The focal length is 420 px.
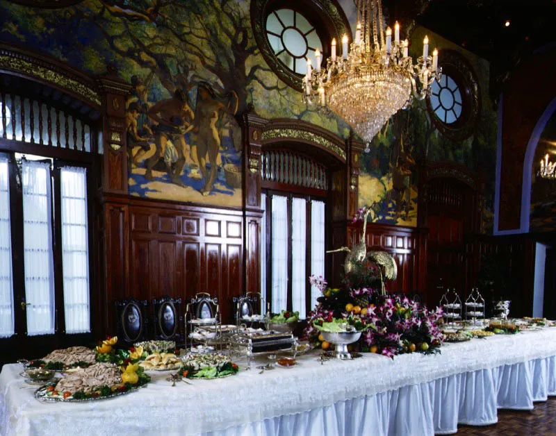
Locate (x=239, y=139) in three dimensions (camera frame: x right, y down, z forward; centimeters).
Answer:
(-75, -153, 816)

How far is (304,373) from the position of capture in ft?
11.9

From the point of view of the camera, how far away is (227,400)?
3186mm

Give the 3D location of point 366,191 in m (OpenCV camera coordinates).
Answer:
(2.20, -0.65, 10.44)

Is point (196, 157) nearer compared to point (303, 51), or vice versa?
point (196, 157)

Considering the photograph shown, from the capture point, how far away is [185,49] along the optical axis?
7465 millimetres

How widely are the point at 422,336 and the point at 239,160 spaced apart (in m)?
4.93

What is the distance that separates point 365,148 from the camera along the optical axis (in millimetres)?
10148

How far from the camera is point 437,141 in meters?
12.0

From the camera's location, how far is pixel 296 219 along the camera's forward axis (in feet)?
32.0

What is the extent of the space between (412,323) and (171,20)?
628 centimetres

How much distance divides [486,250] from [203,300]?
9.73 metres

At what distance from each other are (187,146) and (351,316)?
4615 millimetres

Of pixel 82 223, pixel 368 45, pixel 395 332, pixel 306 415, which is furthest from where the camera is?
pixel 82 223

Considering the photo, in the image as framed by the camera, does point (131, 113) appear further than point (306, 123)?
No

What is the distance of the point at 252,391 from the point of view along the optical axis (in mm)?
3316

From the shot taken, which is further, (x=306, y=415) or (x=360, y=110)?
(x=360, y=110)

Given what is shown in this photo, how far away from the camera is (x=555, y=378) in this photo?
637 centimetres

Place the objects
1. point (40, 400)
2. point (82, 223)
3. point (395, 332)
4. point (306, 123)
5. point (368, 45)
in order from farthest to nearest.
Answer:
point (306, 123) > point (82, 223) > point (368, 45) > point (395, 332) > point (40, 400)

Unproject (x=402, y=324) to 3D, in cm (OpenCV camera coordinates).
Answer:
(130, 112, 441)

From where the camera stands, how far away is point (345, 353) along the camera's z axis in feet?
13.5

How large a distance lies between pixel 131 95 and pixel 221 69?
1.83m

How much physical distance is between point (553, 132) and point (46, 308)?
13.4 metres
